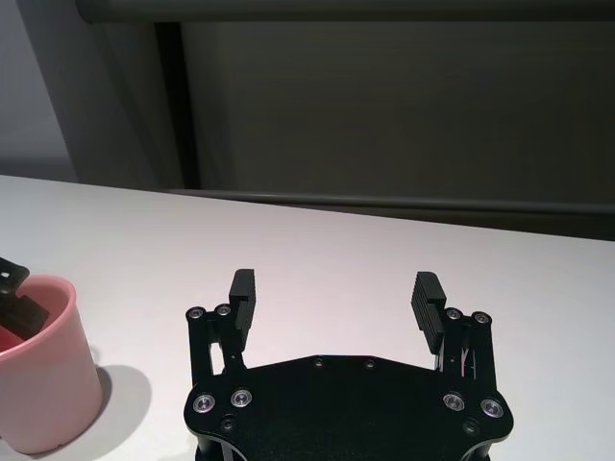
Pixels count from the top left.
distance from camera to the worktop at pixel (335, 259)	15.0 inches
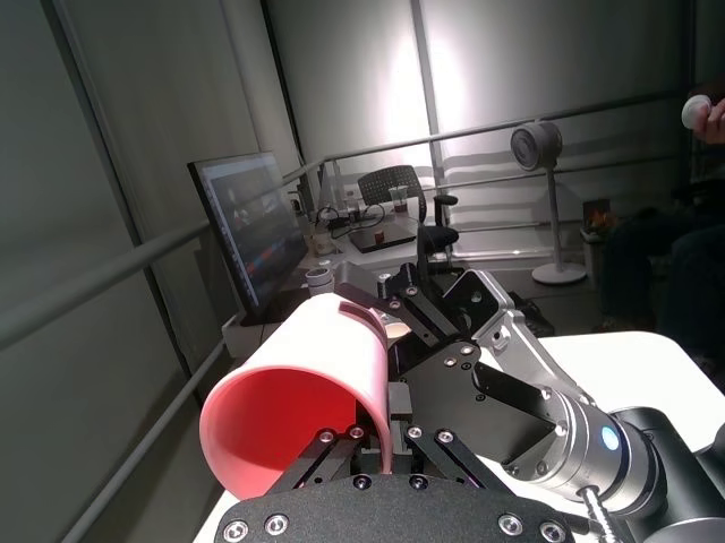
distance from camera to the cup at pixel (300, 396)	8.5 inches
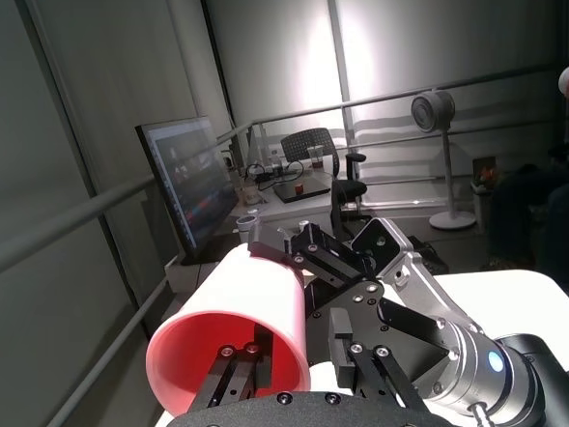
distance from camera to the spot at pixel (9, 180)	37.4 inches
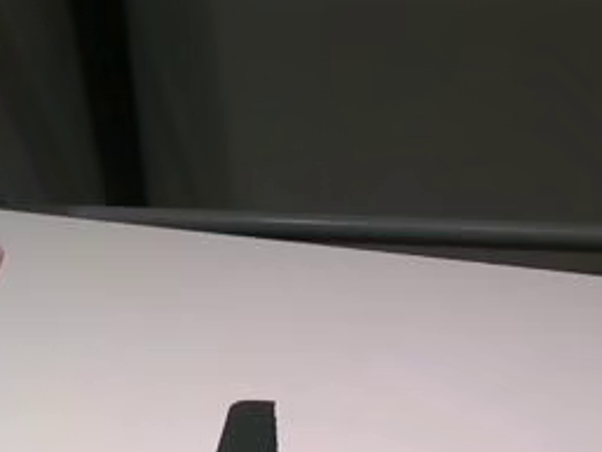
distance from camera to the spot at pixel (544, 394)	14.1 inches
